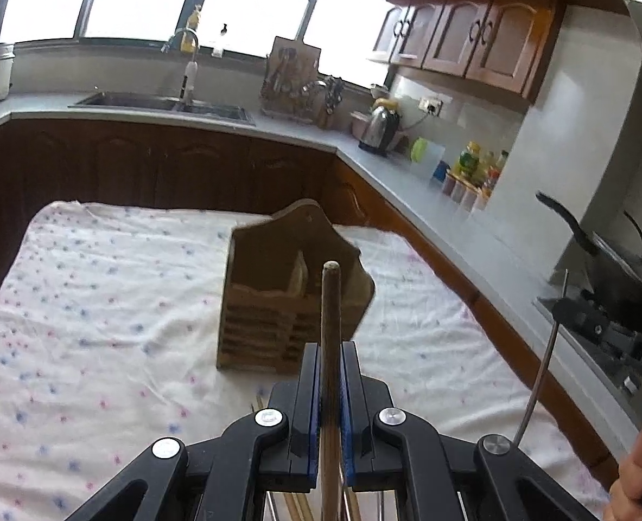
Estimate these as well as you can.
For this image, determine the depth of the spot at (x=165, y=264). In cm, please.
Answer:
46.3 centimeters.
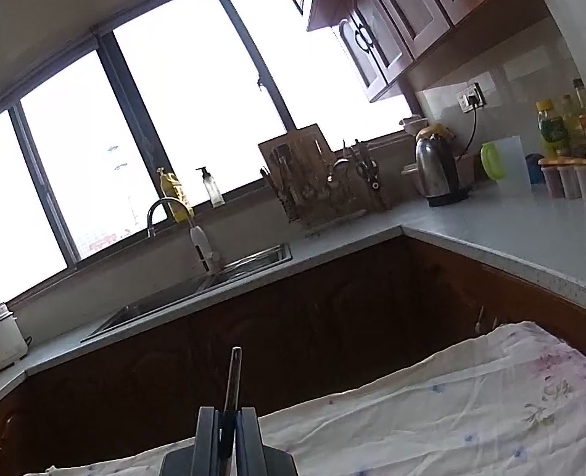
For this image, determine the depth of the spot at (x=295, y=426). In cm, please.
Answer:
38.3 centimeters.
